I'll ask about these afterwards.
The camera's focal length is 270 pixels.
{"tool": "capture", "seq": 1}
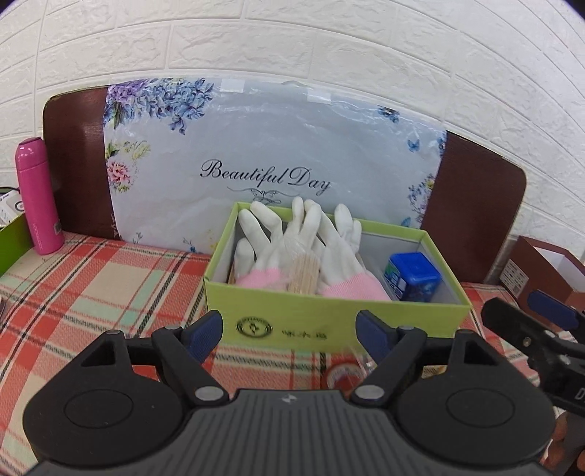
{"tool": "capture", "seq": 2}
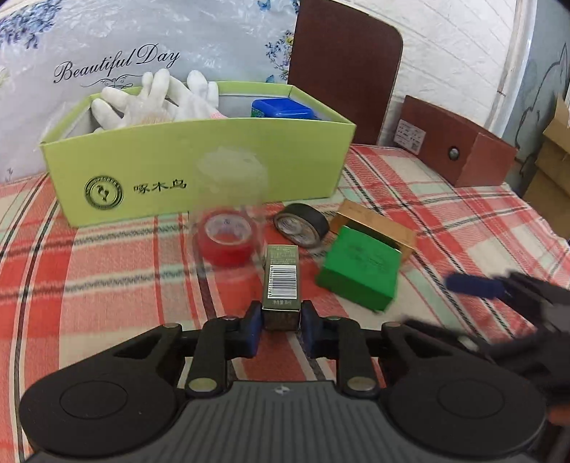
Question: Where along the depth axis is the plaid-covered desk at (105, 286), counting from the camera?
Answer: Approximately 0.16 m

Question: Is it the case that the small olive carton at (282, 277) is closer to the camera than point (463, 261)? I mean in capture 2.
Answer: Yes

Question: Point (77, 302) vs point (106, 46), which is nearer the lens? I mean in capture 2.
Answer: Point (77, 302)

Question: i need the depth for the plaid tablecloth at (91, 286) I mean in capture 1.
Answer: Approximately 0.30 m

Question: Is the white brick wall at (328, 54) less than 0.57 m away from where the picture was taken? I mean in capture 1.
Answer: Yes

